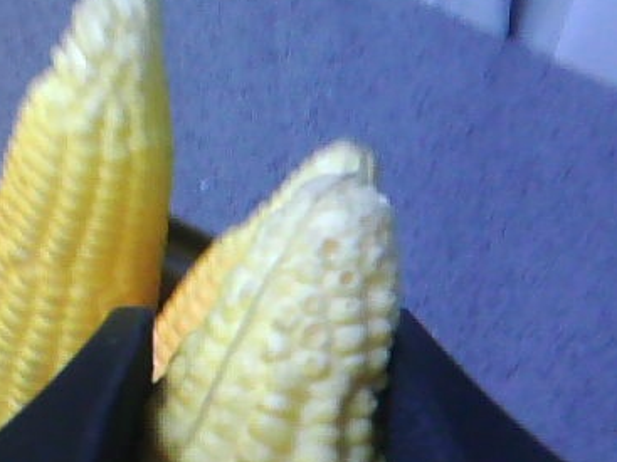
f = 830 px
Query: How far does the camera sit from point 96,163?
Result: 0.184 meters
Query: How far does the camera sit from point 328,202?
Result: 0.103 meters
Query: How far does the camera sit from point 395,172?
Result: 0.435 meters
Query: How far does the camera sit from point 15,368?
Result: 0.202 meters
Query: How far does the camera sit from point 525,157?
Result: 0.439 meters
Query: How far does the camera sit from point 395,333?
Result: 0.102 meters
